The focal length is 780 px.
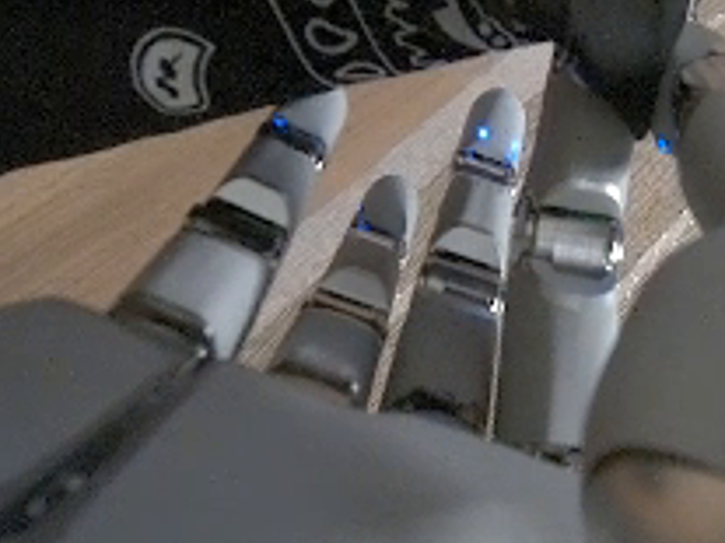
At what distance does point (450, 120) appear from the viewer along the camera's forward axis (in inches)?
24.34

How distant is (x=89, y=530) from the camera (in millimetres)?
67

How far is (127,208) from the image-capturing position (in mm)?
426

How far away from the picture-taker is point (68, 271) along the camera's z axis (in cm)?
42.6
